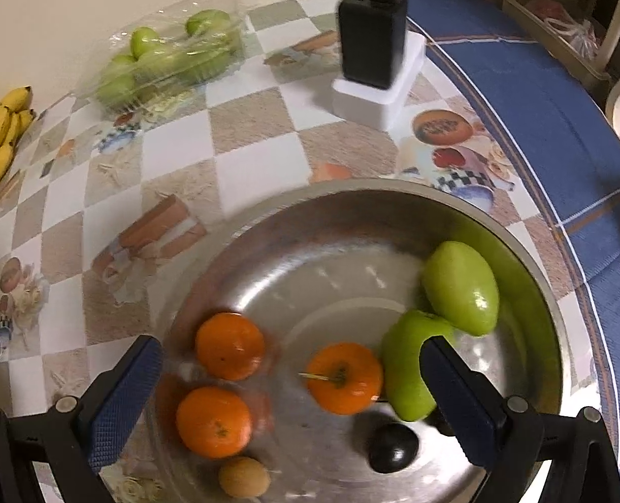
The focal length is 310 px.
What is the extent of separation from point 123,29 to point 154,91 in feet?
0.430

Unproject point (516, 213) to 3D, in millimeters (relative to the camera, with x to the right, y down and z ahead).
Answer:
(149, -27, 188)

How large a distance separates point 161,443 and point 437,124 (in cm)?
28.9

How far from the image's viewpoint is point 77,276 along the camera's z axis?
206 mm

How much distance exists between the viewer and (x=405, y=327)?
5.63 inches

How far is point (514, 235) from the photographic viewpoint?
0.598ft

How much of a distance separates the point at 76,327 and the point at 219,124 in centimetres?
20.8

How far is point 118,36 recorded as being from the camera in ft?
0.860

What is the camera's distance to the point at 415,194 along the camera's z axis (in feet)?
0.545

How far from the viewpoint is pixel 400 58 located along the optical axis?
0.188 m

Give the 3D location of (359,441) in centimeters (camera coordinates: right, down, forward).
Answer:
(3.0, 10.8, 15.2)

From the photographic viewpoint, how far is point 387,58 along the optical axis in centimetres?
17.1

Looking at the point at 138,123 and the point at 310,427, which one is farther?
the point at 138,123

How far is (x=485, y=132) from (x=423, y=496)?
0.267 meters

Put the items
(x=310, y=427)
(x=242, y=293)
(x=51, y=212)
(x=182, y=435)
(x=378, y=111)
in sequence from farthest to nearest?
(x=51, y=212)
(x=378, y=111)
(x=242, y=293)
(x=310, y=427)
(x=182, y=435)

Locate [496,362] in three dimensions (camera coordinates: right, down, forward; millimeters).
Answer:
(114, 66, 155)

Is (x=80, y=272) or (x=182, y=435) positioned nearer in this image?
(x=182, y=435)

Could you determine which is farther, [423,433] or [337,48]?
[337,48]

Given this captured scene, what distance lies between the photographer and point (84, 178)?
241mm

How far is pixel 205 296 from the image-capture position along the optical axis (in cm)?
16.8

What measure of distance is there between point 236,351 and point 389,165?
0.521 ft

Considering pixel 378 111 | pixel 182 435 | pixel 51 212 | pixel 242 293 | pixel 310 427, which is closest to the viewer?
pixel 182 435
